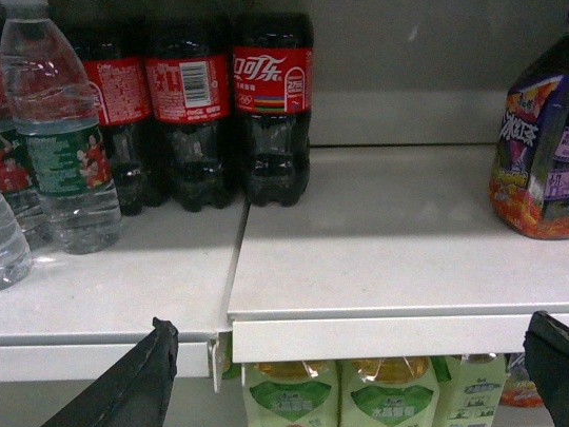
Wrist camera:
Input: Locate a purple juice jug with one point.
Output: (558, 133)
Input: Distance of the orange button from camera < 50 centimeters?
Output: Orange button not found
